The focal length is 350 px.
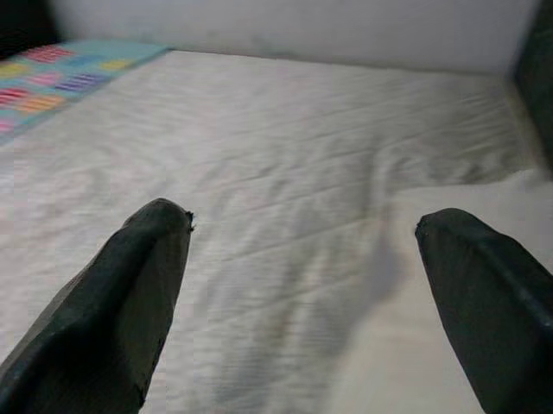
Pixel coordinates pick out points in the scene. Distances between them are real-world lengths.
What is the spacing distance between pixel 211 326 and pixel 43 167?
0.60 m

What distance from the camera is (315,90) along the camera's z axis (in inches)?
41.48

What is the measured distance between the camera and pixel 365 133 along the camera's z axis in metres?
0.85

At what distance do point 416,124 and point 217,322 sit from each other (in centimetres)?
68.6

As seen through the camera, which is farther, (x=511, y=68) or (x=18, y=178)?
(x=511, y=68)

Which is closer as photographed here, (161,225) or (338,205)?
(161,225)

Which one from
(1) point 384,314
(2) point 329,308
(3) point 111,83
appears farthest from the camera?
(3) point 111,83

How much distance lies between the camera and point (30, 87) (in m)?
1.17

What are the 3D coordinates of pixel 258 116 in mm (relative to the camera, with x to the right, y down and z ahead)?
(-50, -234, 940)

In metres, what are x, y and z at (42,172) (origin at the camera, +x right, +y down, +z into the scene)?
(-0.519, -0.068, 0.776)

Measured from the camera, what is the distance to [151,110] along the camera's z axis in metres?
0.99

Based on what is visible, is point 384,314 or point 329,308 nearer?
point 384,314

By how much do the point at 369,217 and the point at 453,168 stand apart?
252 millimetres

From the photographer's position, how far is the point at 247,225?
0.62 m

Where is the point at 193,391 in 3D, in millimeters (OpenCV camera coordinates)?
(-98, 219, 410)

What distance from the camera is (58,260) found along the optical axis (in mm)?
573

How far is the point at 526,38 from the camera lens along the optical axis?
962mm

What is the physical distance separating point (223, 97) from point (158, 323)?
3.359ft

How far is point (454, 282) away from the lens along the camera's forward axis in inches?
3.32

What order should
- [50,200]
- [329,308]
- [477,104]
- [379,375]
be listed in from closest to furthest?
[379,375] → [329,308] → [50,200] → [477,104]

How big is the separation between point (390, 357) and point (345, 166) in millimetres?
504

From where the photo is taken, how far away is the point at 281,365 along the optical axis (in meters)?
0.43

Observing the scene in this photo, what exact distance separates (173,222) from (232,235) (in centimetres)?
52.3
